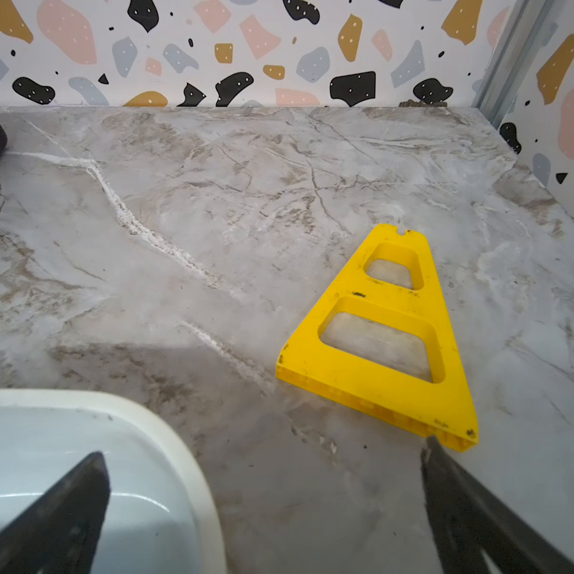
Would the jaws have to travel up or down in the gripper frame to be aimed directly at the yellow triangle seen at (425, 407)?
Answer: down
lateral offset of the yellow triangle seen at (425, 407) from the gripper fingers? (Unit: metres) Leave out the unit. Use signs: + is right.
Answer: 0.072
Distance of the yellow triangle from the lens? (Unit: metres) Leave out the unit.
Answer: 0.150
